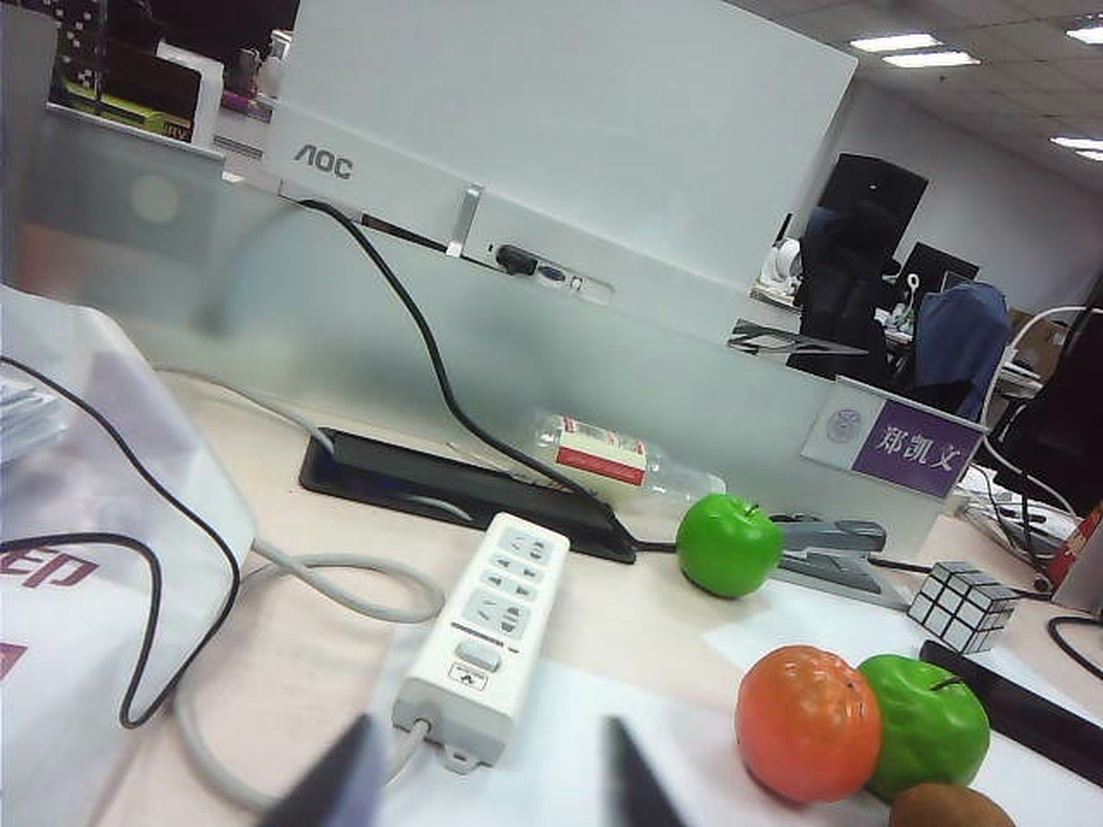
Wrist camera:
### Tell me the x, y and z of the apples as seen from the camera, in cm, with x right, y up, z backward.
(12.4, -9.8, -59.3)

### What are the coordinates, in cm, of the power strip in a camera-centered frame with axes x right, y up, z backward?
(-4.3, -11.4, -40.2)

